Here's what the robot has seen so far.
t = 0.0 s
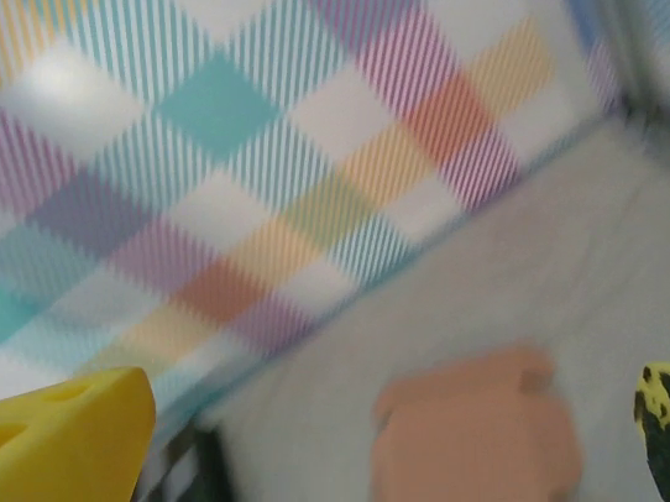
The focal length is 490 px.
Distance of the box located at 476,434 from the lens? Approx. 45.4 cm
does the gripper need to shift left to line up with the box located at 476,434 No
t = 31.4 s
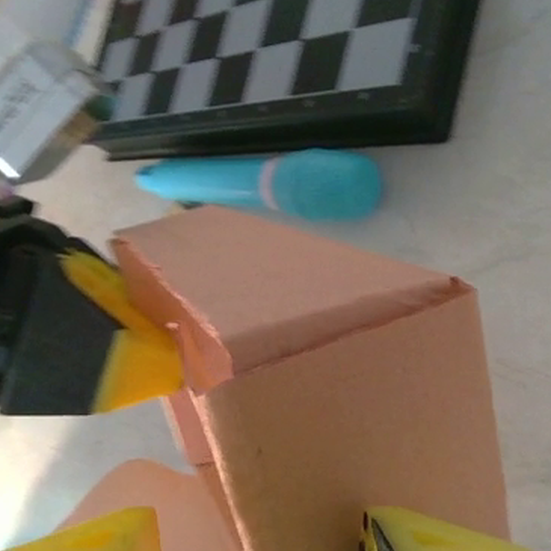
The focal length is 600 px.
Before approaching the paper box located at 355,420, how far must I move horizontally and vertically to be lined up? Right by 1.6 cm and up by 1.5 cm
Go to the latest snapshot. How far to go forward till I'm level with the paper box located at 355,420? Approx. 1.1 cm
